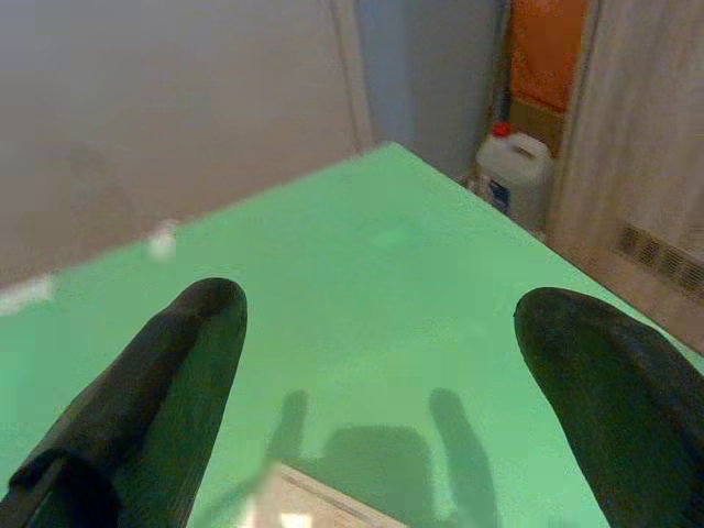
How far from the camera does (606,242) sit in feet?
2.62

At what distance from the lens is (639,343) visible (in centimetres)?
7.0

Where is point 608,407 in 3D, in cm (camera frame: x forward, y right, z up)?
(7.1, 4.1, -2.3)

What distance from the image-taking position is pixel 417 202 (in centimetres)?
37.2

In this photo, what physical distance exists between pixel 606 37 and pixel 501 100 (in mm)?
363

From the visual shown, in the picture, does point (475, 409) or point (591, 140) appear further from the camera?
point (591, 140)

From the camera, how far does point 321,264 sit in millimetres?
338

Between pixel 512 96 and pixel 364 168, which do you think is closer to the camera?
pixel 364 168

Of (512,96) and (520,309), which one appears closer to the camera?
(520,309)

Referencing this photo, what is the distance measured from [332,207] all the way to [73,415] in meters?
0.34

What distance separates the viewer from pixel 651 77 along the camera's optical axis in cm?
59.7

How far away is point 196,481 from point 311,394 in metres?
0.18

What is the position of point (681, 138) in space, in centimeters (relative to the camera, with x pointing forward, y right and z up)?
(60.2, 44.6, 17.5)

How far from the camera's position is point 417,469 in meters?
0.22

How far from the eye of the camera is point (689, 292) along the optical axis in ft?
2.31

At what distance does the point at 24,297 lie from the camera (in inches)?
14.77

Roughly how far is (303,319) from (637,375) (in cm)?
24.7
